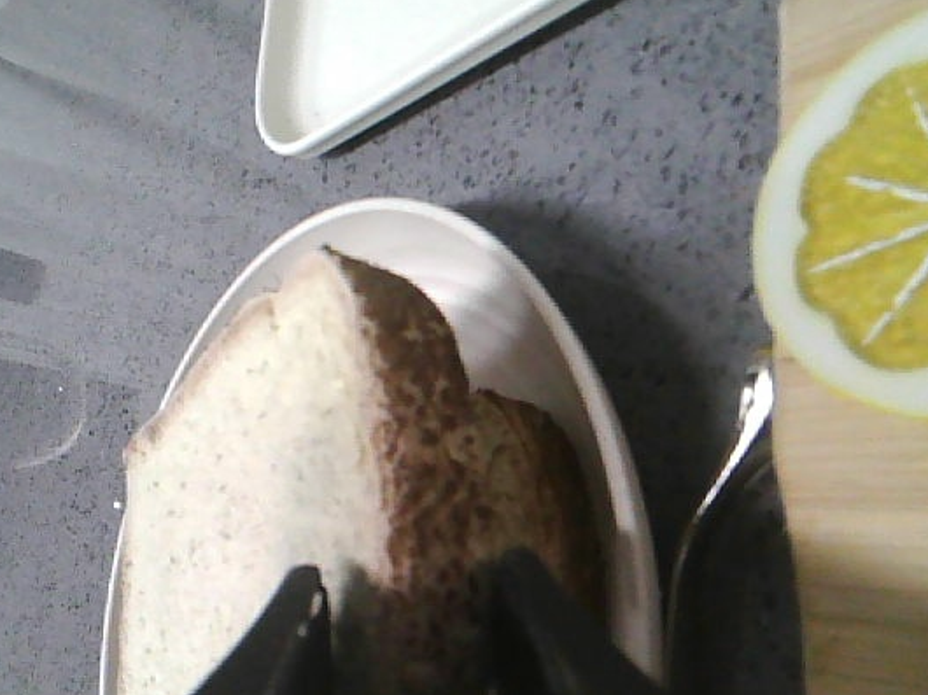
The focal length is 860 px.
Which side should I shove the lemon from, right or left, so it slides out of the frame across the more distant side edge?
right

To approach the lemon from its side facing toward the gripper, should you come in from the right or left, in the camera's view?
left

